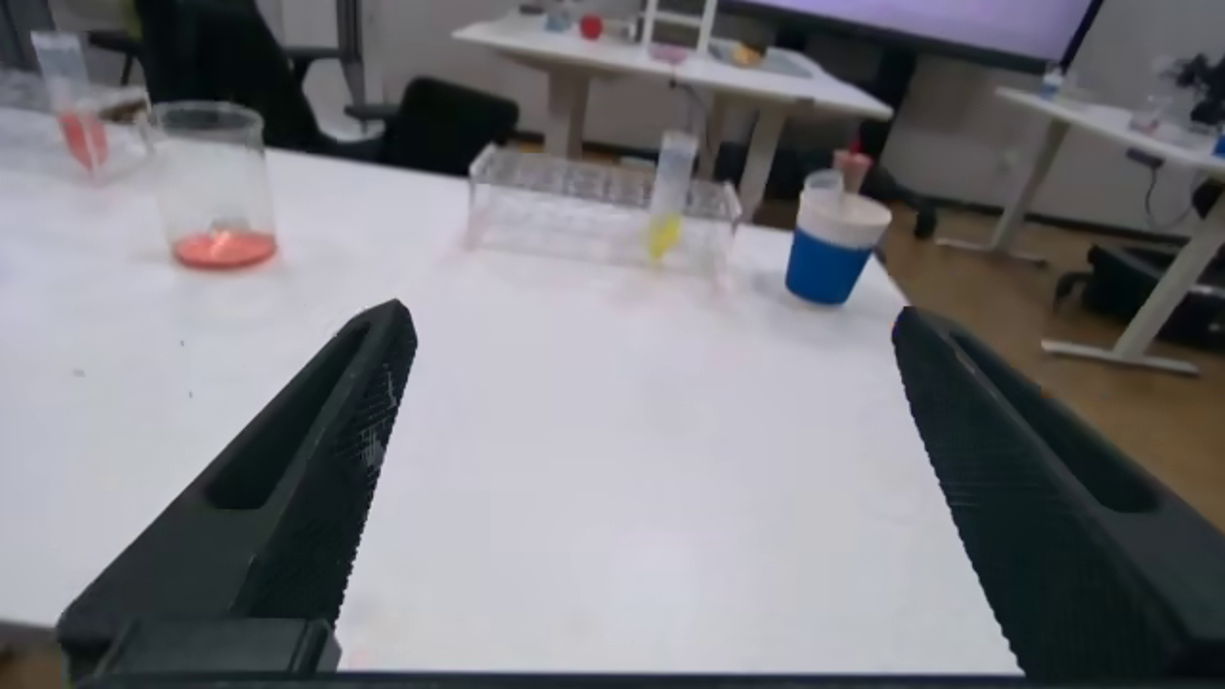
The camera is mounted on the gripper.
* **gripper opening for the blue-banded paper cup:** 65 mm
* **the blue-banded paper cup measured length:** 98 mm
